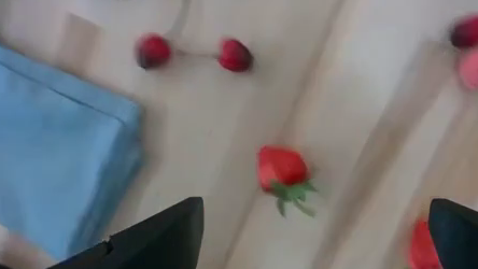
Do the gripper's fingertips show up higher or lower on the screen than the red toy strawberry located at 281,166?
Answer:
lower
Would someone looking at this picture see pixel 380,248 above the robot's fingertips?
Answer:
no
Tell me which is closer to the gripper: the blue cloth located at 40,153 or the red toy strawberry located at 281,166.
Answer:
red toy strawberry
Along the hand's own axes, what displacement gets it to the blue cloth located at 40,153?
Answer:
left: 183 mm, down: 28 mm and forward: 131 mm
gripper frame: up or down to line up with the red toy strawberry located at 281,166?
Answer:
down
